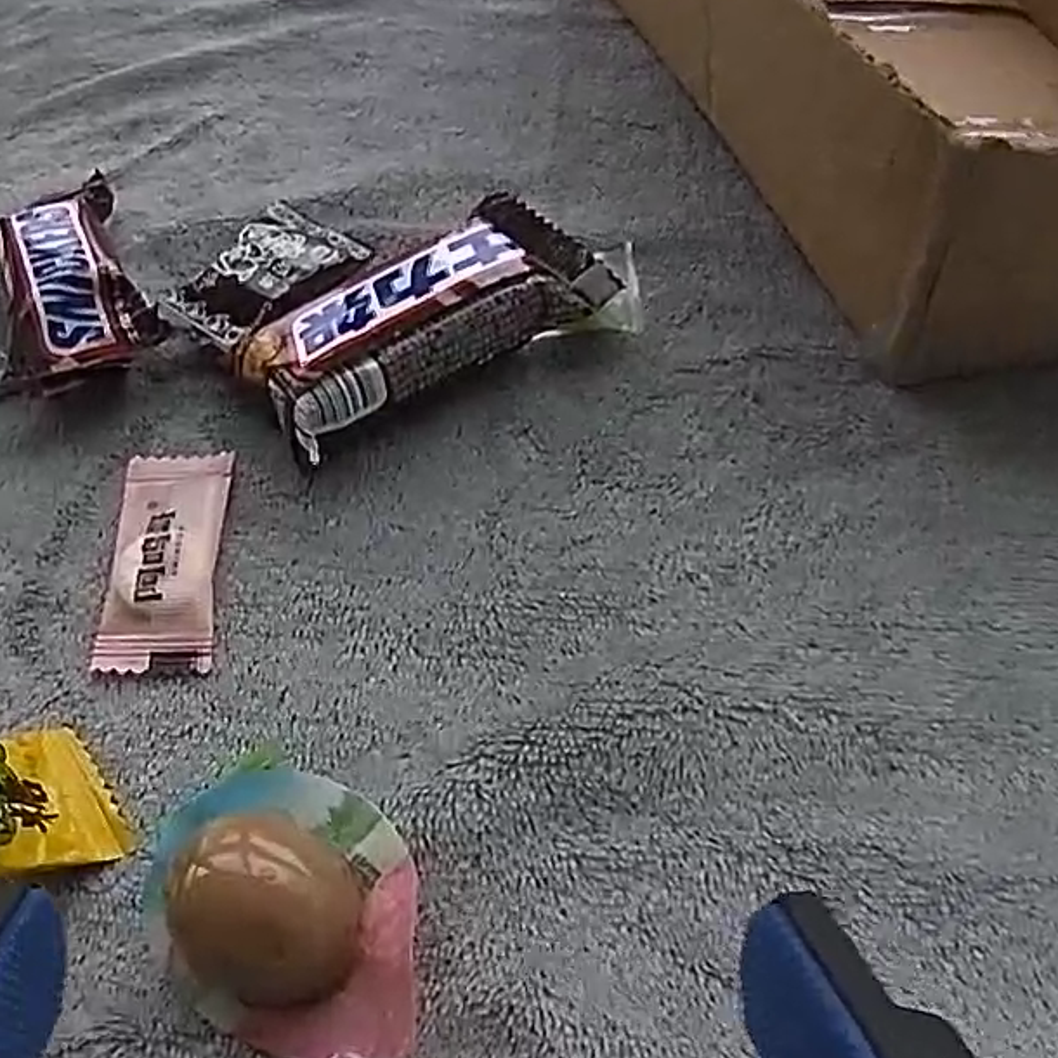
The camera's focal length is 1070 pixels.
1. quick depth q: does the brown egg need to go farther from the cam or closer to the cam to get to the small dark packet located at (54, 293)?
Farther
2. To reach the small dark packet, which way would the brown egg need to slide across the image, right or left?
Left
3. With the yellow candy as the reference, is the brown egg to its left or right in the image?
Right
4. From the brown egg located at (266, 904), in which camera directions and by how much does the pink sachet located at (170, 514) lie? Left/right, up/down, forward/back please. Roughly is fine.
Left 0.02 m / up 0.06 m / forward 0.06 m
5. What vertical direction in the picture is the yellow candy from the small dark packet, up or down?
Down
